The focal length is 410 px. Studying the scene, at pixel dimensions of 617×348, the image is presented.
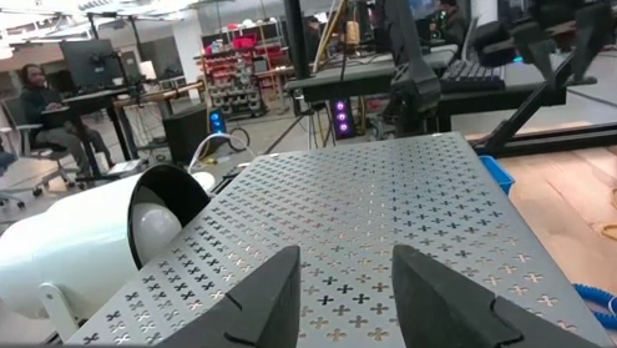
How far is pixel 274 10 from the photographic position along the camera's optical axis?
15.777 feet

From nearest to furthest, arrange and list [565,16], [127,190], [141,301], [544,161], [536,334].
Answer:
[536,334]
[141,301]
[127,190]
[565,16]
[544,161]

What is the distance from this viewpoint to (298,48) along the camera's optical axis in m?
1.212

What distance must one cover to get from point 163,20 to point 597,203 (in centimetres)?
514.0

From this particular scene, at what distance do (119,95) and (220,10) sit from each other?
5.102ft

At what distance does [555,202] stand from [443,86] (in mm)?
597

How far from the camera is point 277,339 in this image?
2.75 inches

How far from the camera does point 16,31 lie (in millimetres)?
4838

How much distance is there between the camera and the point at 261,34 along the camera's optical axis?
481.9cm

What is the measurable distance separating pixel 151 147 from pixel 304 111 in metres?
3.913

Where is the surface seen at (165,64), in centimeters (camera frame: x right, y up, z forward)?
(-172.4, 131.6, 490.9)

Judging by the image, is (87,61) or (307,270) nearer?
(307,270)

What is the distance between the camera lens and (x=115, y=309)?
0.219 m

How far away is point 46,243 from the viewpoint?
0.962 feet

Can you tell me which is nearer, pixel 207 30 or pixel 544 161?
pixel 544 161

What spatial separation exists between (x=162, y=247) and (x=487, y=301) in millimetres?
256

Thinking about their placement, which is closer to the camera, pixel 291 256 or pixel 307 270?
pixel 291 256

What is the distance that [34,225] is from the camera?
0.315 m

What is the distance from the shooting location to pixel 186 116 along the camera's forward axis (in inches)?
188.59

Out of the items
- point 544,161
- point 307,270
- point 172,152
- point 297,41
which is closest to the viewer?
point 307,270

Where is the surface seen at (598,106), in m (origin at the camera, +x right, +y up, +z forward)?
(0.574, 0.133, 0.792)

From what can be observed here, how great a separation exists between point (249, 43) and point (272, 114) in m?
0.902

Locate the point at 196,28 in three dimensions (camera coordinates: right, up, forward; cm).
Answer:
(-133.1, 172.7, 485.3)
